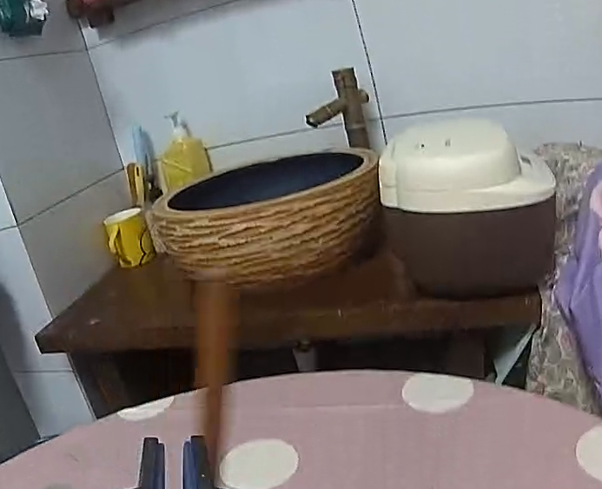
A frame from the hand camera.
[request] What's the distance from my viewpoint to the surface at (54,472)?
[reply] Depth: 45.6 cm.
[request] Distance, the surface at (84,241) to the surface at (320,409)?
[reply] Around 69.0 cm.
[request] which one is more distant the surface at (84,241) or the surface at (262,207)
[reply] The surface at (84,241) sits farther back.
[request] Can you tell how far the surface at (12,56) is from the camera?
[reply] Maybe 84.3 cm.
